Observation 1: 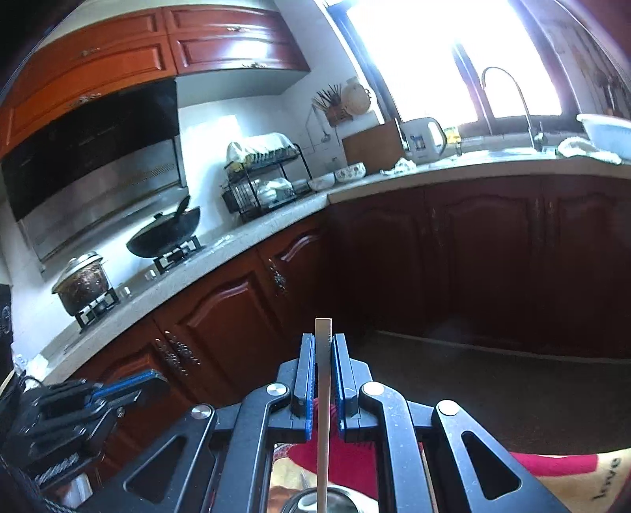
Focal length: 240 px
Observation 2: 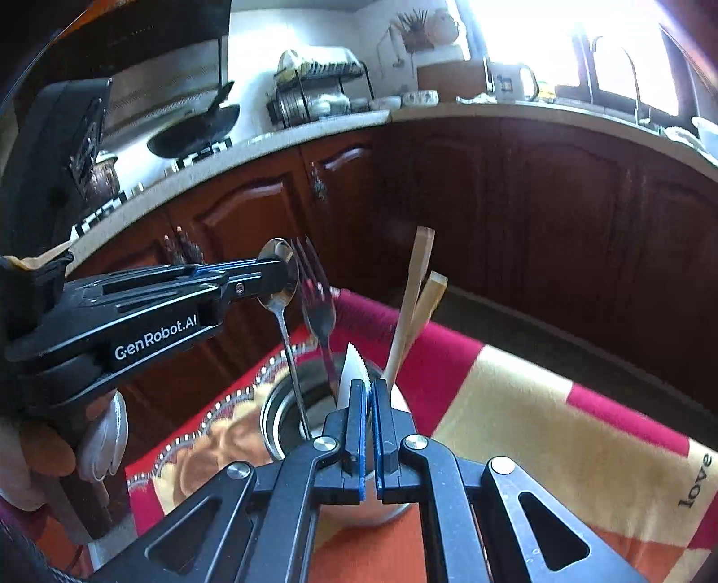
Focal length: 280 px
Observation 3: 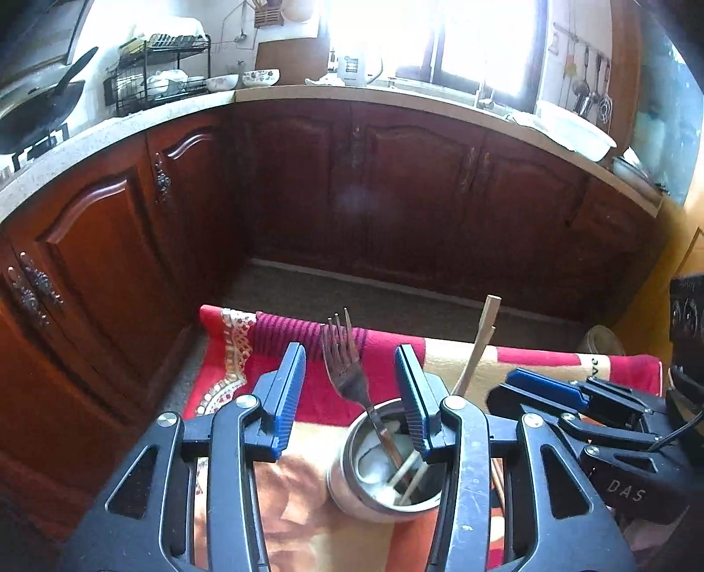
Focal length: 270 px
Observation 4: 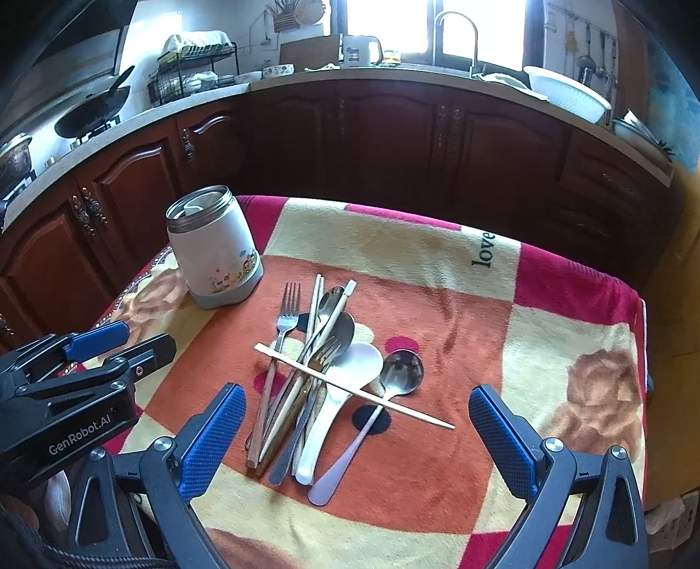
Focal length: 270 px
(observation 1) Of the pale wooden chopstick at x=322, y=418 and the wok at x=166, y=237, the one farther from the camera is the wok.
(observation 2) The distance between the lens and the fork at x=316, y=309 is 167mm.
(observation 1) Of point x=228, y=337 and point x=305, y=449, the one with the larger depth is point x=228, y=337.
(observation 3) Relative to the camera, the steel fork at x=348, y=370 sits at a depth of 155mm.
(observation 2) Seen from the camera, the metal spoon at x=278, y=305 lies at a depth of 163mm.
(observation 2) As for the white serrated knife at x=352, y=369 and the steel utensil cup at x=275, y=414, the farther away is the steel utensil cup.
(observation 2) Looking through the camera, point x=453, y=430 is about 226mm away.
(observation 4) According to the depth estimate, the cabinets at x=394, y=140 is 818mm from the camera.
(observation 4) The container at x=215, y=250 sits 260mm from the camera.
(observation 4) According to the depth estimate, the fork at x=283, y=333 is 284mm from the camera.
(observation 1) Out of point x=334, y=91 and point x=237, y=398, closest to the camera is point x=237, y=398.
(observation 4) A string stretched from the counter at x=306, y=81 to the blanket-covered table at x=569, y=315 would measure 1074mm.
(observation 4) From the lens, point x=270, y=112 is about 860mm away.
